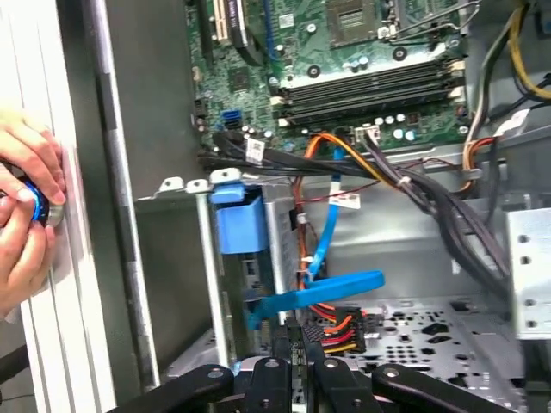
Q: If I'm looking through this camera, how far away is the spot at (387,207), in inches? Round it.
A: around 13 inches
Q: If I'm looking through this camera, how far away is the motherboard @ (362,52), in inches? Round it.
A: around 12 inches
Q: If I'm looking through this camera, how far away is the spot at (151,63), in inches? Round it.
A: around 10 inches
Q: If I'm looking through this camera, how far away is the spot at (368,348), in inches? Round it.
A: around 10 inches
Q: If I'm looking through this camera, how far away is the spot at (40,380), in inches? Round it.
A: around 17 inches
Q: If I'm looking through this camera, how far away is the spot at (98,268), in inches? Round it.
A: around 8 inches
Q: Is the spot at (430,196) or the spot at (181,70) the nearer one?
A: the spot at (430,196)
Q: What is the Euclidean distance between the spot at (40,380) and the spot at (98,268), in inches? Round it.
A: around 15 inches
